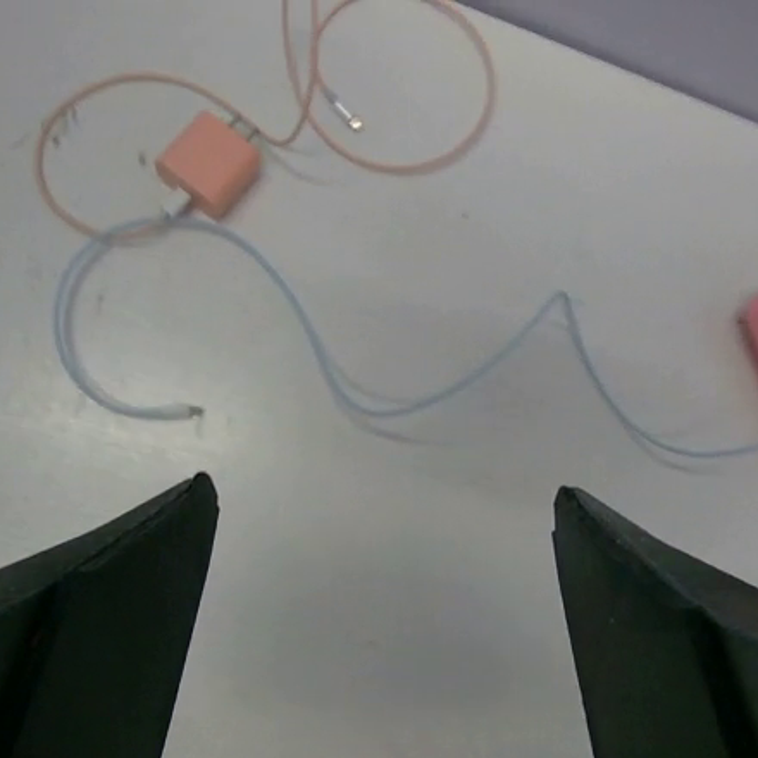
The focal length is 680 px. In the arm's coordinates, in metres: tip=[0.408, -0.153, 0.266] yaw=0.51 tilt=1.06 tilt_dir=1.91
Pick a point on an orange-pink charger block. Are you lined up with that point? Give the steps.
Orange-pink charger block: at (209, 162)
Spot straight below the gripper: (283, 511)
Offset right in the image ≈ -0.050 m
Offset up in the image ≈ 0.189 m
Image right, in the arm's axes = (cos(yaw), sin(yaw)) = (cos(0.51), sin(0.51)) = (0.873, 0.488)
Image up, in the arm's axes = (-sin(yaw), cos(yaw)) = (-0.488, 0.873)
Move = offset right × image right + offset up × image up = -0.050 × (0.873, 0.488) + 0.189 × (-0.488, 0.873) = (-0.136, 0.141) m
New position = tip + move = (0.408, -0.153) + (-0.136, 0.141) = (0.272, -0.012) m
Distance to move = √((-0.136)² + 0.141²) = 0.196 m
Lined up (within 0.02 m)? 0.196 ≥ 0.02, so no
